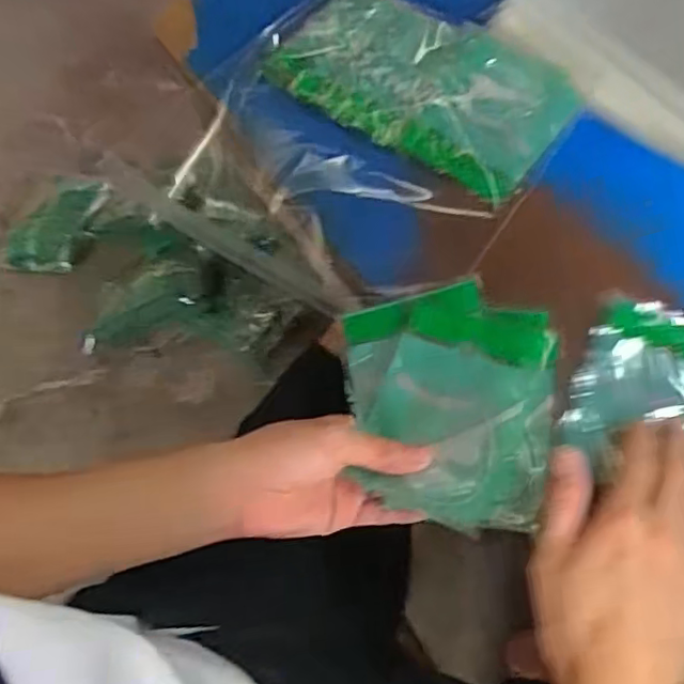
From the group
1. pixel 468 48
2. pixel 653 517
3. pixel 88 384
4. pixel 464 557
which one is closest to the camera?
pixel 653 517

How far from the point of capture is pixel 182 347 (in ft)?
4.508

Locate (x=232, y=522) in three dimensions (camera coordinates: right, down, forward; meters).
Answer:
(-0.058, 0.106, 0.406)

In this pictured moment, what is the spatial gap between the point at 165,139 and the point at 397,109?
1.407 m

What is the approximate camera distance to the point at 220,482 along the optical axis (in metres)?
0.405

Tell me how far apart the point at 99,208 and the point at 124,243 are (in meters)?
0.129

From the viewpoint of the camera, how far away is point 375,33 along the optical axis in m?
0.567

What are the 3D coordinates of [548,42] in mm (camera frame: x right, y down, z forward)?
(194, -280, 551)

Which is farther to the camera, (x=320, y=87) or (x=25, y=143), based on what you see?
(x=25, y=143)

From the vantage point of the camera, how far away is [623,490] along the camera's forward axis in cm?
32.3

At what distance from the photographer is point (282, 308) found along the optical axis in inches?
50.92

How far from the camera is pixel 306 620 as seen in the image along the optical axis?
0.532 meters

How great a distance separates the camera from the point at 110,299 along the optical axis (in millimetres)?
1440

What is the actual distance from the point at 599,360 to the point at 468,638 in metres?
0.749

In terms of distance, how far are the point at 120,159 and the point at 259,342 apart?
0.795 m

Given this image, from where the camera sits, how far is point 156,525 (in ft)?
1.362

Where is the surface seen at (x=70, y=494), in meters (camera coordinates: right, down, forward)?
(-0.158, 0.092, 0.445)

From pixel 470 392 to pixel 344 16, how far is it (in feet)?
1.246

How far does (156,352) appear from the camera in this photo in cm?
139.0

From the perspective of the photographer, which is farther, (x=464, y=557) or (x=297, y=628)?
(x=464, y=557)

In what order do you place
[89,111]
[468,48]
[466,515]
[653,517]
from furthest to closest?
[89,111]
[468,48]
[466,515]
[653,517]

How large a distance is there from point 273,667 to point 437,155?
1.378 ft

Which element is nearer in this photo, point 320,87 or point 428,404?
point 428,404
